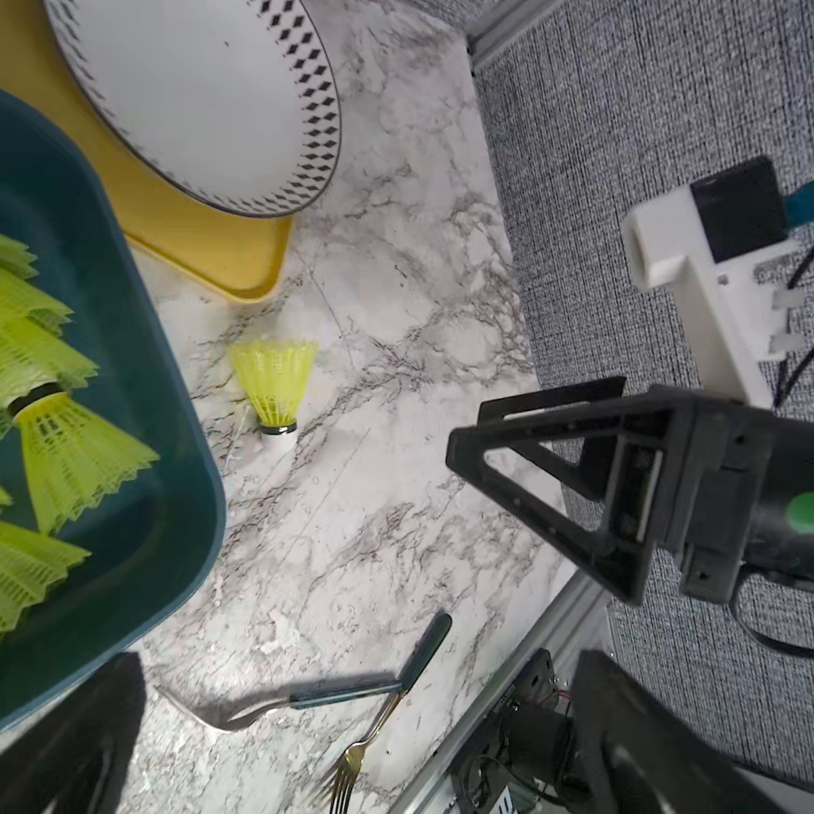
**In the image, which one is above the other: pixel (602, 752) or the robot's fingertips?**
the robot's fingertips

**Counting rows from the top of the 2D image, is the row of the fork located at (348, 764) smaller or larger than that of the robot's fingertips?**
larger

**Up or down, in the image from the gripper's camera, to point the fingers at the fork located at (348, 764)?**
down

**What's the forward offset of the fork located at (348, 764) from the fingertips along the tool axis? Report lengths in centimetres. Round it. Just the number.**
14

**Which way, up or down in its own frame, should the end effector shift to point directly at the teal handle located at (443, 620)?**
down

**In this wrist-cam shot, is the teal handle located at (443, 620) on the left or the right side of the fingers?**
right

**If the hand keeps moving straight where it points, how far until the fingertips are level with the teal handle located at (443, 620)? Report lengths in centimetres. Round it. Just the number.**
25

